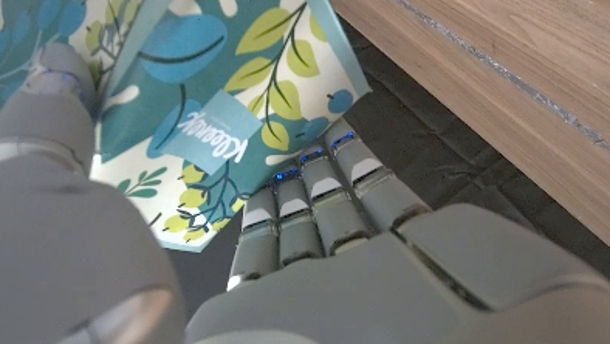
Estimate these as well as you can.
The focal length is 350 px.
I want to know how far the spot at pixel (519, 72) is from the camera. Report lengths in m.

About 0.402 m

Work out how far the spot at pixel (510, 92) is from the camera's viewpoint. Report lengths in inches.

About 17.9 in

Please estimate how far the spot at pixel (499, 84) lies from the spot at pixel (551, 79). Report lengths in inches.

About 3.9 in

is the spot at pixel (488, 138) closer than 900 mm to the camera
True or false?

True

